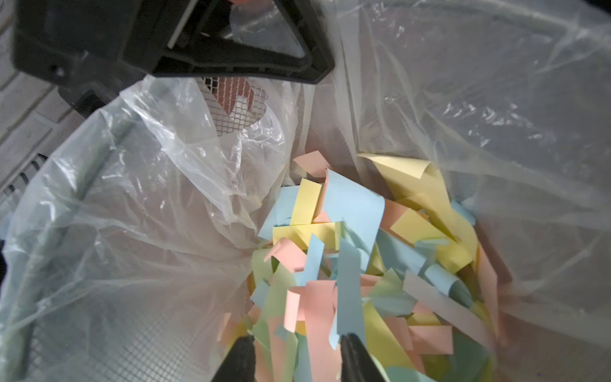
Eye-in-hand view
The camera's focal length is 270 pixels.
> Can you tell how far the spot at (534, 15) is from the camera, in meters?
around 0.082 m
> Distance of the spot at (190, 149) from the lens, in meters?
around 0.136 m
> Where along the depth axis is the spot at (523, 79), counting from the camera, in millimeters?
around 92 mm
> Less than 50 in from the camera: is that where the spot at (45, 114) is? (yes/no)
yes
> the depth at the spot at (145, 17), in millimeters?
around 80 mm
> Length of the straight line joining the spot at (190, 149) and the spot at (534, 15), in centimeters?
around 13.9 cm
